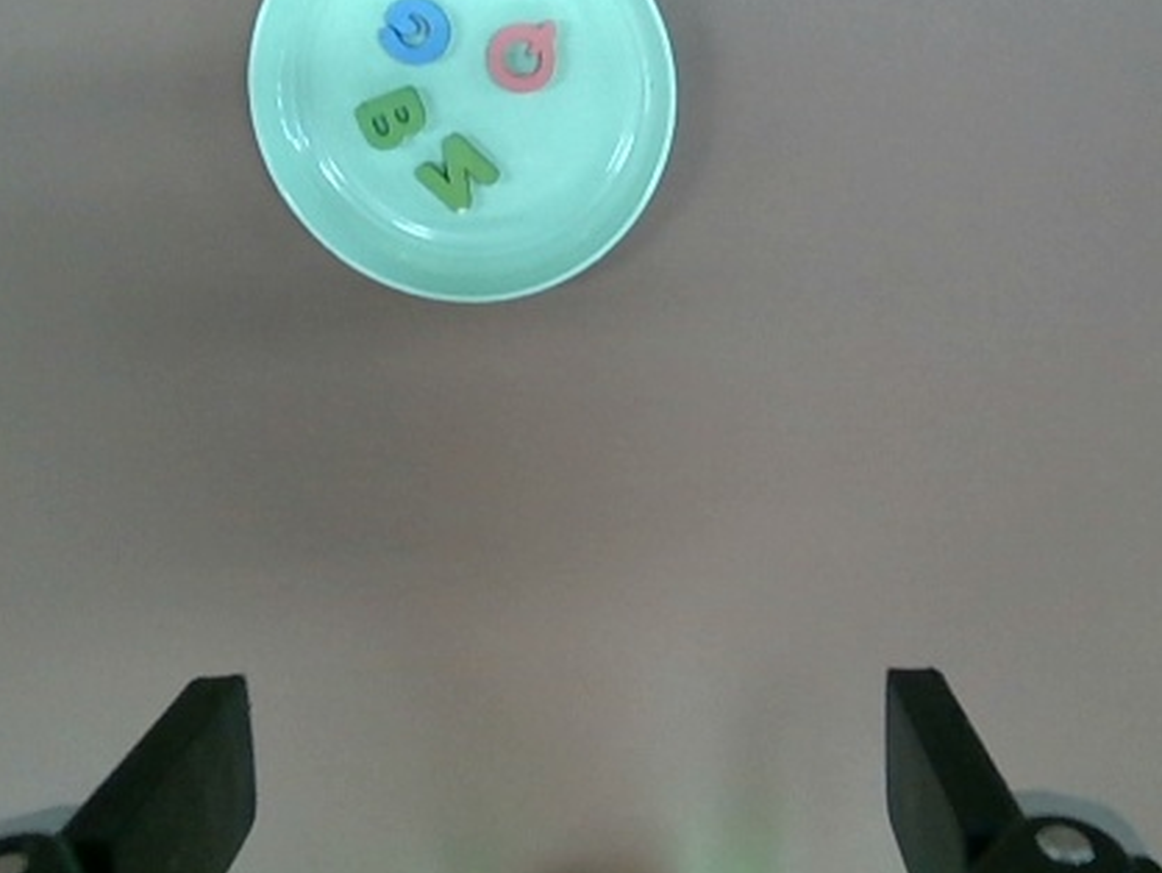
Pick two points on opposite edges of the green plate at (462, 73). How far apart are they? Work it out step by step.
Physical size ≈ 19.6 cm
Edge pixels: (251, 88), (674, 88)
Apparent size = 674 − 251 = 423 px
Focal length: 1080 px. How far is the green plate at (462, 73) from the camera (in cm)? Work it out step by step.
Distance from the camera = focal length × physical size / apparent size = 1080 × 19.6 / 423 = 50.0 cm
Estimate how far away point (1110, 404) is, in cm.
58.6
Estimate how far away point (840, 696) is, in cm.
64.6
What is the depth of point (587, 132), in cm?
53.0
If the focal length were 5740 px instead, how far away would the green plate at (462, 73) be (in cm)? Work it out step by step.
Distance from the camera = focal length × physical size / apparent size = 5740 × 19.6 / 423 = 266.0 cm
